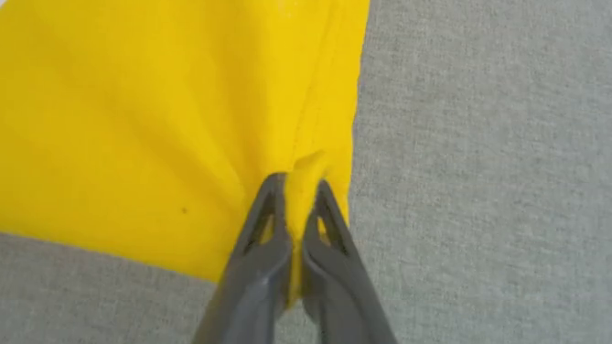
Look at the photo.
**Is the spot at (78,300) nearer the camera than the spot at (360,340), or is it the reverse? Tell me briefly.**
That would be the spot at (360,340).

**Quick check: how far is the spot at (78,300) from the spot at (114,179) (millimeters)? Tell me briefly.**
Close to 38 millimeters.

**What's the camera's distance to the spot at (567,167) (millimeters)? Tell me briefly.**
Close to 175 millimeters.

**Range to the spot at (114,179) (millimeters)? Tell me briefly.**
143 millimeters.

